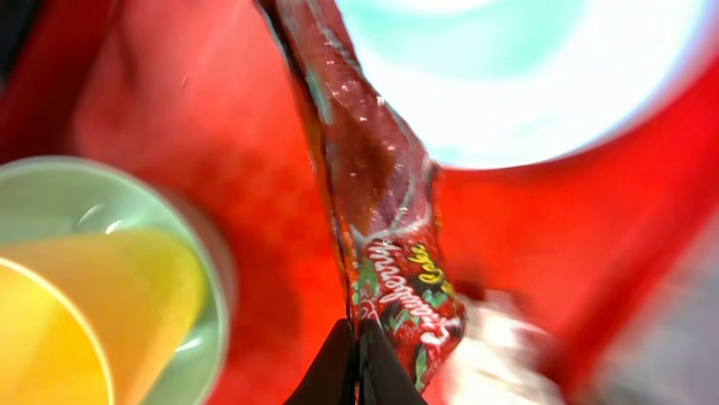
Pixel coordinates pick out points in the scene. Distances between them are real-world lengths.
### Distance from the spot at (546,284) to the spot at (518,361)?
4.2 cm.

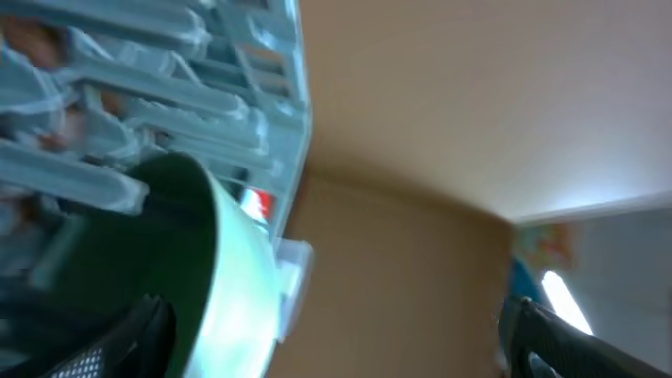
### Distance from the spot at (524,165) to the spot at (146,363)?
73.0 cm.

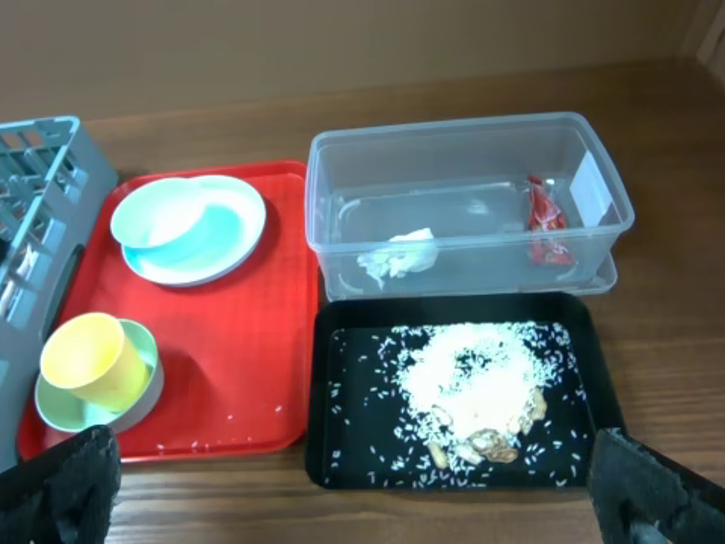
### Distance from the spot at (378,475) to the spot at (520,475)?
12.2 cm.

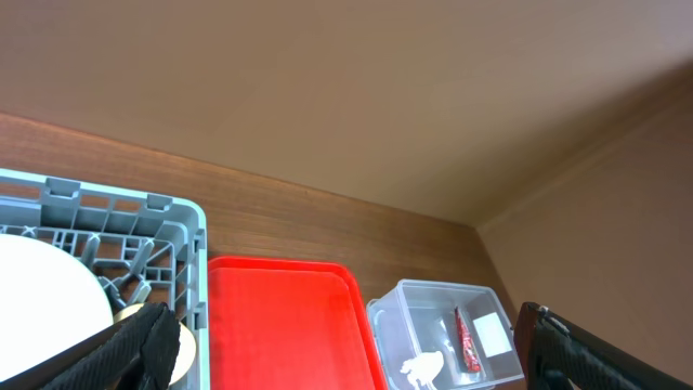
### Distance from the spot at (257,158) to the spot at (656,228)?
87.6 cm.

